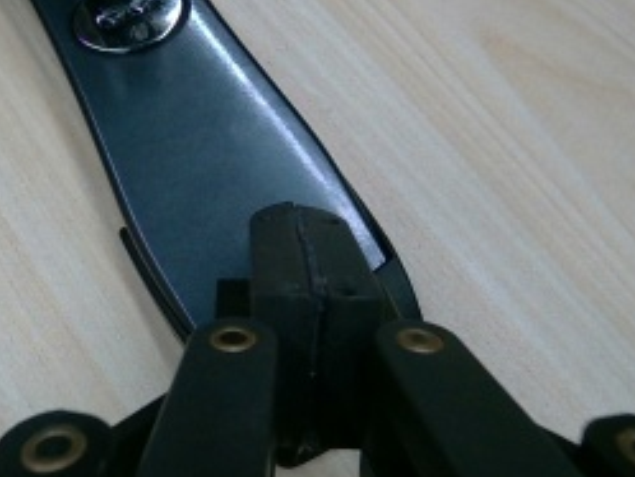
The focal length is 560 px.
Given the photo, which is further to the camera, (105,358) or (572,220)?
(572,220)

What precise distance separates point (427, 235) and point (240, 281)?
0.062m

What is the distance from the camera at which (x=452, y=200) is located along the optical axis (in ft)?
0.471

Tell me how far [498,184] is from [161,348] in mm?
92

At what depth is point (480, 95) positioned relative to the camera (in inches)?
6.10

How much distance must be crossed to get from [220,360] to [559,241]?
0.107 m

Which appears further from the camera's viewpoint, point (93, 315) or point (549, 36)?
point (549, 36)

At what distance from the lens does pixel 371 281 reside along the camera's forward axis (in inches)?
3.19

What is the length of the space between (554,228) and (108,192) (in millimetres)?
110

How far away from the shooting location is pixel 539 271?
141 mm

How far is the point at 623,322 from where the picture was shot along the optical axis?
0.461 feet

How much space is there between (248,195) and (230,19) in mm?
67

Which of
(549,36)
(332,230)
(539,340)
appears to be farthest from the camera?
(549,36)

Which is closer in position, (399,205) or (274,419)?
(274,419)

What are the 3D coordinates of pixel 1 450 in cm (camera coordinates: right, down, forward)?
(-3.2, 2.2, 5.3)

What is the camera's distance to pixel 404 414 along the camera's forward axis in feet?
0.211

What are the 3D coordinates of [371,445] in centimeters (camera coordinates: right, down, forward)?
(0.7, 2.7, 7.6)

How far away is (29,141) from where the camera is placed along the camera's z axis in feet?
0.426

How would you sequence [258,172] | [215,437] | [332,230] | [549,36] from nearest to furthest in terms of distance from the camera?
1. [215,437]
2. [332,230]
3. [258,172]
4. [549,36]

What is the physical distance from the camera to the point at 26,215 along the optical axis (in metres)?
0.124

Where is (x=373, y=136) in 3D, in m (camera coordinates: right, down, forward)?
(0.014, -0.026, 0.146)

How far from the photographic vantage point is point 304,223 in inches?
3.73

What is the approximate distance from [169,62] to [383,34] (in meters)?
0.063
